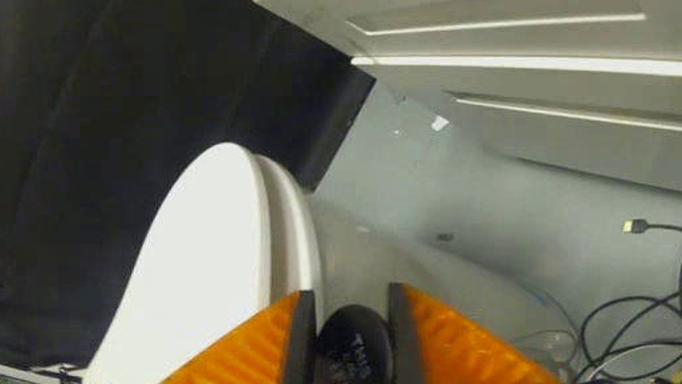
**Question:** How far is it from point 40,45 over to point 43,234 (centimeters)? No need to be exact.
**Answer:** That's roughly 55 cm.

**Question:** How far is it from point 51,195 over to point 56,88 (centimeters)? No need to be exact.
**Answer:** That's roughly 31 cm.

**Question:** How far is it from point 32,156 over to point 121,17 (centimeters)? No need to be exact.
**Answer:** That's roughly 43 cm.

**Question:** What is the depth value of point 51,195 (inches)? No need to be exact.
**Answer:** It's roughly 35 in from the lens.

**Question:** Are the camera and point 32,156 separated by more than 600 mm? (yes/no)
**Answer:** yes

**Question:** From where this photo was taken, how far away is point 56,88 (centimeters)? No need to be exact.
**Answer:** Around 77 cm.

